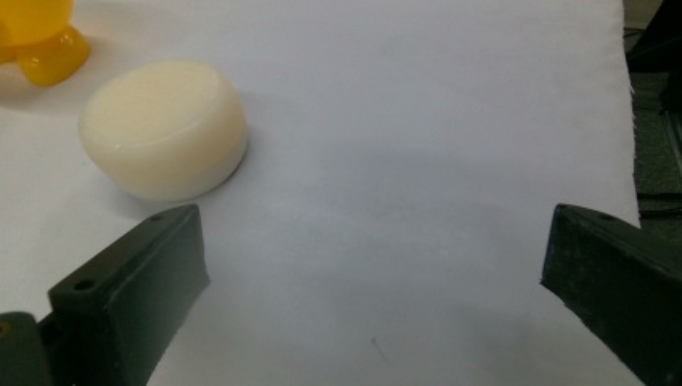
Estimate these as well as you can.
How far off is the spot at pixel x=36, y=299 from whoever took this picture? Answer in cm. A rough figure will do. The spot at pixel x=36, y=299 sits about 14 cm away.
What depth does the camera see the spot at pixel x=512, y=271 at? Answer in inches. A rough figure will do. Somewhere near 5 in.
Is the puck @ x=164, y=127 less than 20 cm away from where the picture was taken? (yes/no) Yes.
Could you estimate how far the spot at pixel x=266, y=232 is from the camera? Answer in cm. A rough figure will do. Roughly 15 cm from the viewpoint.
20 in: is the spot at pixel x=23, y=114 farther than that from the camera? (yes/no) No.
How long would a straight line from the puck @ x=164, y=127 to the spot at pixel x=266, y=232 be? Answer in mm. Looks like 58 mm.
